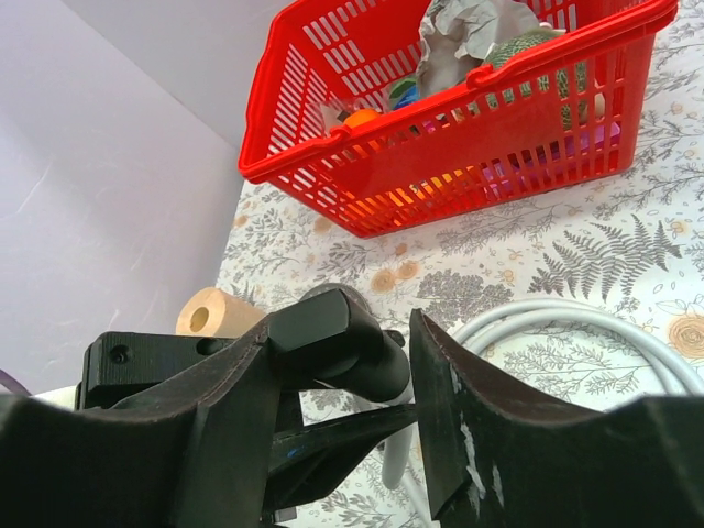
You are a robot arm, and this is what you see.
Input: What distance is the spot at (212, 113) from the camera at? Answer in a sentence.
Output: The spot at (212, 113) lies at roughly 0.918 meters from the camera.
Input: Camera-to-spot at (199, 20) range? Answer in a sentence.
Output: The spot at (199, 20) appears at a camera distance of 0.724 meters.
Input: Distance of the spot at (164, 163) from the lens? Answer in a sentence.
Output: The spot at (164, 163) has a depth from the camera of 0.844 meters.
